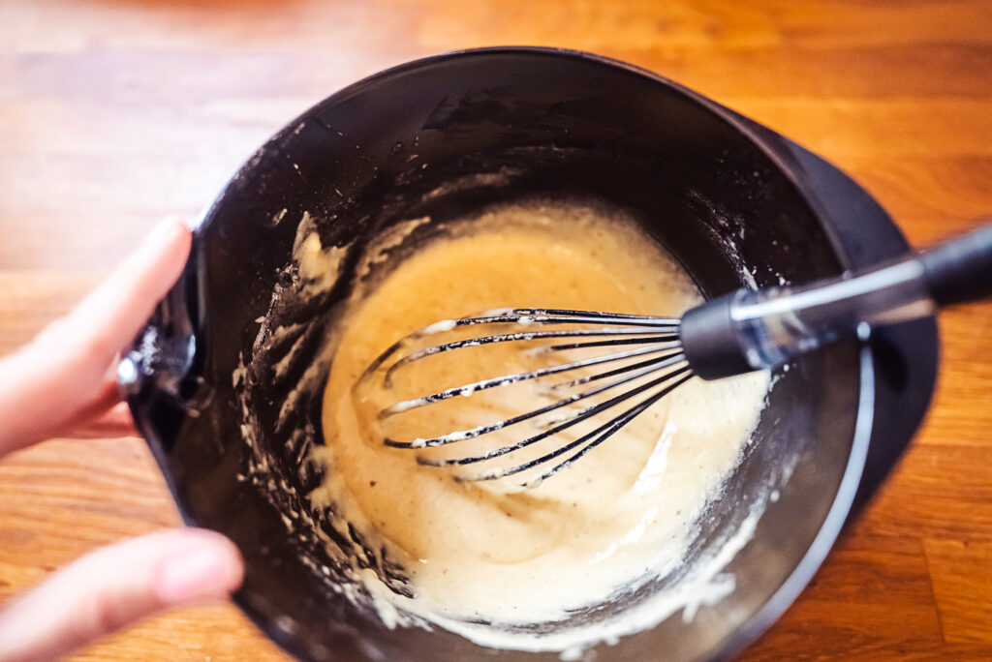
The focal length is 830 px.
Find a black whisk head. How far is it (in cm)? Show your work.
Location: (523, 388)
Endpoints: (377, 412), (684, 362)
Span in pixels = √((684 − 377)² + (412 − 362)²) = 311 px
Physical span ≈ 10.5 cm
Depth = focal length × physical span ÷ span in pixels = 830 × 10.5 ÷ 311 = 28.0 cm
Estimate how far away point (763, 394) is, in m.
0.256
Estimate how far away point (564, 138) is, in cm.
26.5
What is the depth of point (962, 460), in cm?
26.7
